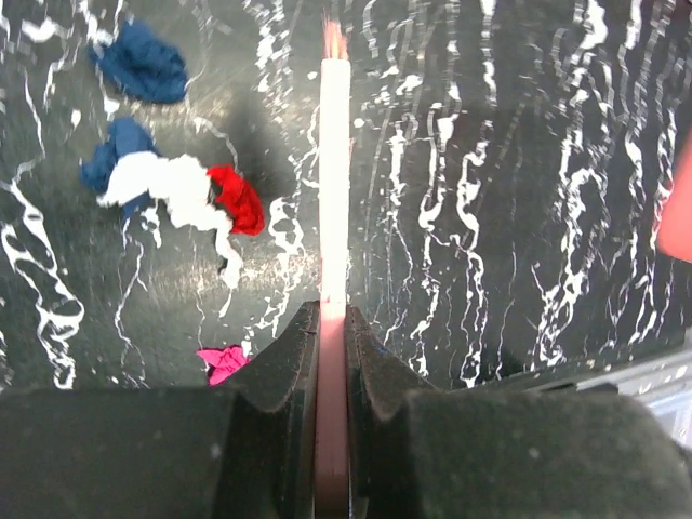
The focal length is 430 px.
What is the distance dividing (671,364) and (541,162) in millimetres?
391

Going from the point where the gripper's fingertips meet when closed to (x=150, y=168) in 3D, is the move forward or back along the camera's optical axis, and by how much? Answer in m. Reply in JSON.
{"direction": "forward", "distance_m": 0.111}

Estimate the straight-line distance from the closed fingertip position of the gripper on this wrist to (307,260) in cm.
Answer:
18.6

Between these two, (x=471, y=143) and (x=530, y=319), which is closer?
(x=471, y=143)

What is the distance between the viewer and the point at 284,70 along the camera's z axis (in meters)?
0.29

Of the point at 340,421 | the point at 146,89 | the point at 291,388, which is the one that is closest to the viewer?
the point at 291,388

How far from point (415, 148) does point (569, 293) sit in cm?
25.4

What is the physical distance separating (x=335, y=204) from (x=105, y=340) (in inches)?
9.07

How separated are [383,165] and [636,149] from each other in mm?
308

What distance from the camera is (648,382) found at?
0.56 metres

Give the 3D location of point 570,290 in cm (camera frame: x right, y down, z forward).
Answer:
(25.3, 3.0, 45.8)

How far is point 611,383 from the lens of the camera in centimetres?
52.8

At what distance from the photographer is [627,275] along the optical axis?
19.33 inches

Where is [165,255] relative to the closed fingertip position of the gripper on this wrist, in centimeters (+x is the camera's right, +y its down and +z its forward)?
(-11.7, -2.3, 14.3)

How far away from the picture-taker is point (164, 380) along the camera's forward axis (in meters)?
0.31

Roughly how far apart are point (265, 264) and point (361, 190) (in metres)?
0.10

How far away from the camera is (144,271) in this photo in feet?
0.95

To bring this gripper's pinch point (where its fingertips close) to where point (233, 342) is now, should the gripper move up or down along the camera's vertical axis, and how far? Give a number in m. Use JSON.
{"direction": "down", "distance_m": 0.042}

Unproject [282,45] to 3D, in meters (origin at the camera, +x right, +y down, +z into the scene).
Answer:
(-0.038, -0.150, 0.290)

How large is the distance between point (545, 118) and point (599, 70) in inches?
3.13

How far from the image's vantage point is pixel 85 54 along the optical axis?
9.81 inches

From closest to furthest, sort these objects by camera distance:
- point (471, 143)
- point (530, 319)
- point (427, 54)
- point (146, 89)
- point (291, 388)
point (291, 388) → point (146, 89) → point (427, 54) → point (471, 143) → point (530, 319)

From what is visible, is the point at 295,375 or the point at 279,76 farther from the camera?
the point at 279,76

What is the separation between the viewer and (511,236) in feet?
1.34

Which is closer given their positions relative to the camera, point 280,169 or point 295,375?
point 295,375

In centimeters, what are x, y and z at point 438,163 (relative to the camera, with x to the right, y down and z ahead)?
(8.5, -8.4, 35.9)

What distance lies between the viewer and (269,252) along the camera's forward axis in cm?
32.0
